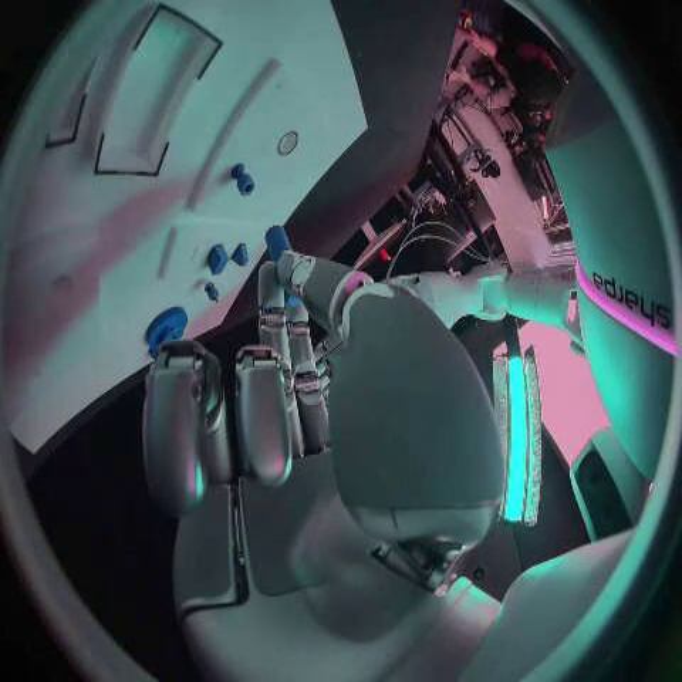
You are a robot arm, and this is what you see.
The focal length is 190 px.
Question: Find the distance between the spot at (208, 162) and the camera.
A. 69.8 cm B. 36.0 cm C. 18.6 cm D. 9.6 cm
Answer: D

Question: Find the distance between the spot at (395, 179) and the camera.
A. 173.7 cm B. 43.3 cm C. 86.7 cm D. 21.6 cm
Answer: B

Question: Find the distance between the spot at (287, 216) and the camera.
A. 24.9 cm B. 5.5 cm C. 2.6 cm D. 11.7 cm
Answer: A

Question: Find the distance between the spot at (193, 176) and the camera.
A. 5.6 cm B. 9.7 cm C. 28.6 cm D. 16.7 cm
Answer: B

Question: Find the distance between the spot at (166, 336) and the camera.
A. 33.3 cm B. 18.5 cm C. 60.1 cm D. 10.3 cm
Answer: B

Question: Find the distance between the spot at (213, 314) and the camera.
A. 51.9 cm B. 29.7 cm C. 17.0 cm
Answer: B

